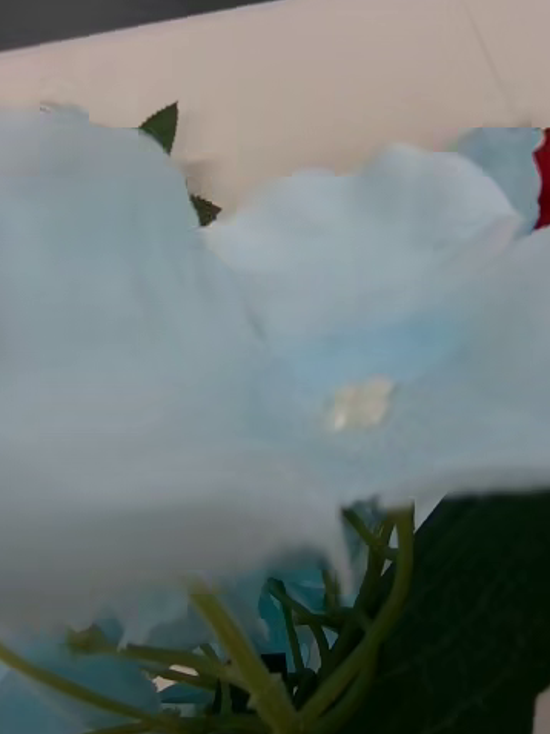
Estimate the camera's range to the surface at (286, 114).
In camera coordinates, the surface at (286, 114) has a depth of 0.367 metres.
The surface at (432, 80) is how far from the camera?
The surface at (432, 80) lies at roughly 0.374 metres from the camera.
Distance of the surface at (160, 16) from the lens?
The scene depth at the surface at (160, 16) is 0.392 metres.
